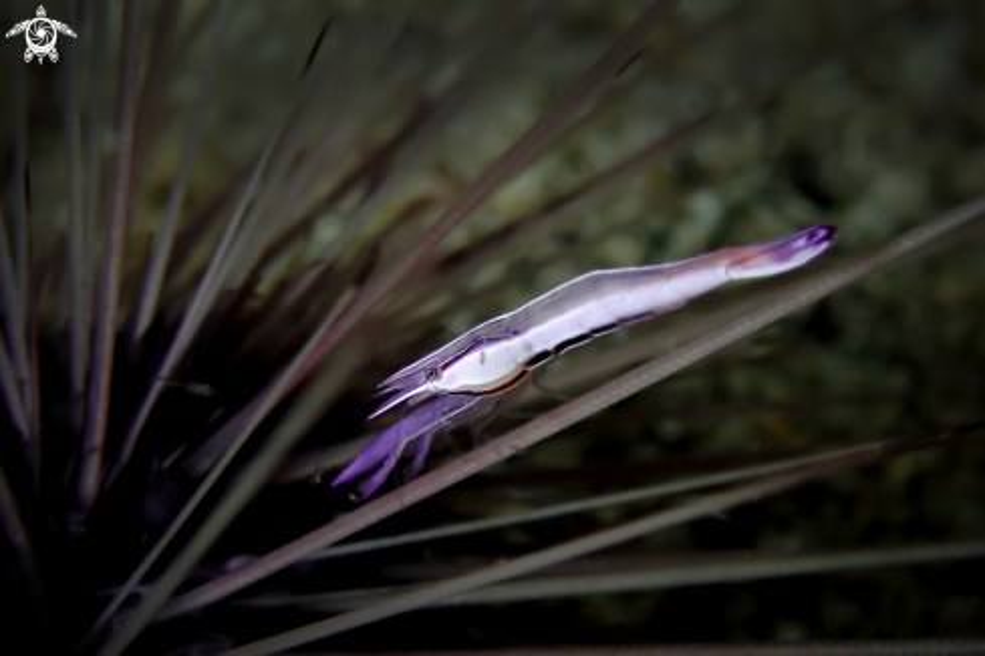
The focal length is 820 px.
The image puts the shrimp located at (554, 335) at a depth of 0.03 m.
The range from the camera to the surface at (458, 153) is 0.05 m.
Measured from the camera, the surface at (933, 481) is 0.05 m away.
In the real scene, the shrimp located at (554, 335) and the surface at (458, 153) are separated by 0.02 m, point to point.
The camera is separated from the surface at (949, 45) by 0.04 m.
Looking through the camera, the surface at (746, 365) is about 0.05 m away.
